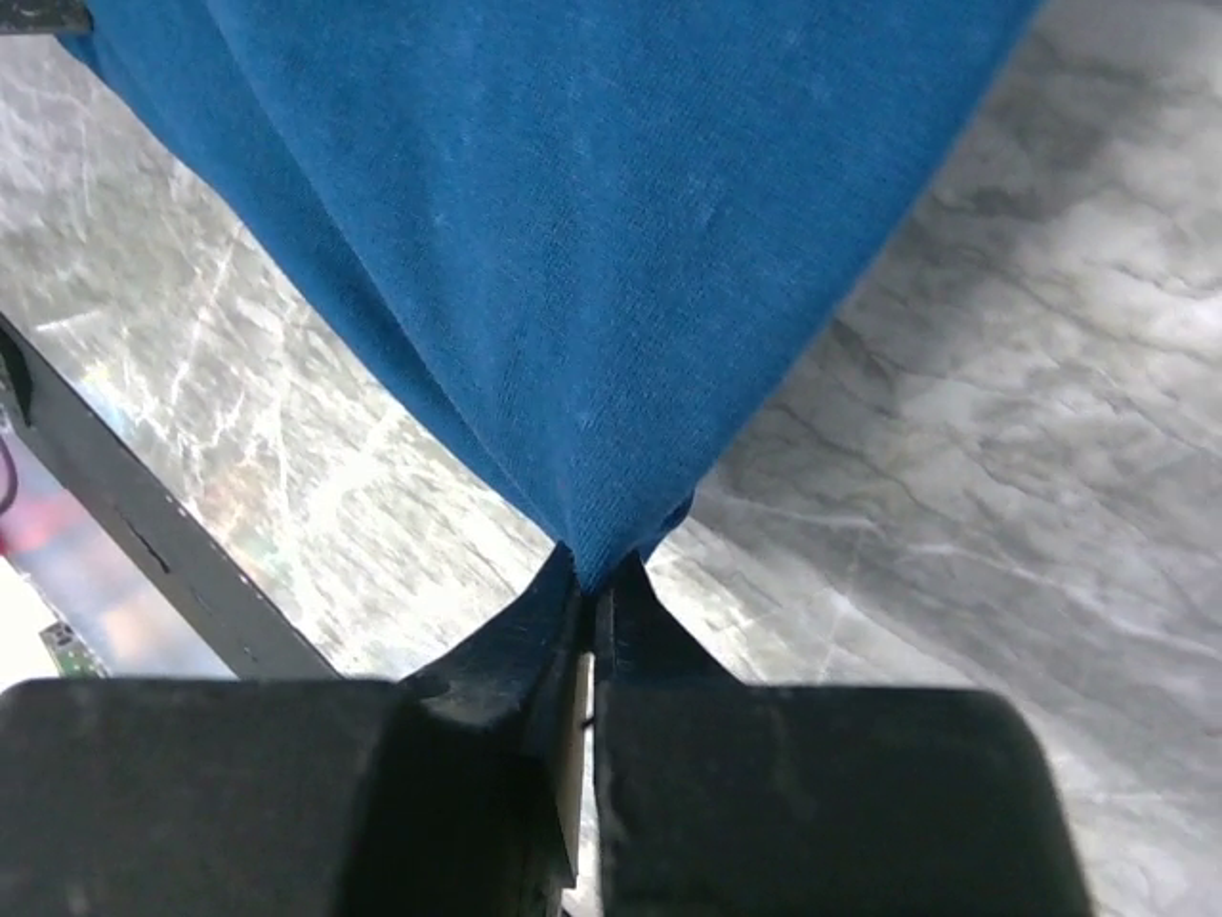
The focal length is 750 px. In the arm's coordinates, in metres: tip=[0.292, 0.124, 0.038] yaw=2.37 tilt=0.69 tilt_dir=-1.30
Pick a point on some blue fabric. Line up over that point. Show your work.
Blue fabric: at (579, 220)
Spot straight below the gripper: (674, 486)
Offset right in the image ≈ -0.006 m
Offset up in the image ≈ 0.062 m
Image right, in the arm's axes = (cos(yaw), sin(yaw)) = (cos(2.37), sin(2.37)) = (-0.717, 0.697)
Image up, in the arm's axes = (-sin(yaw), cos(yaw)) = (-0.697, -0.717)
Move = offset right · image right + offset up · image up = -0.006 · (-0.717, 0.697) + 0.062 · (-0.697, -0.717) = (-0.039, -0.049) m
Target = tip + move = (0.292, 0.124) + (-0.039, -0.049) = (0.253, 0.075) m
Length of the move = √((-0.039)² + (-0.049)²) = 0.063 m
Lined up already (within 0.02 m)? 0.063 ≥ 0.02, so no
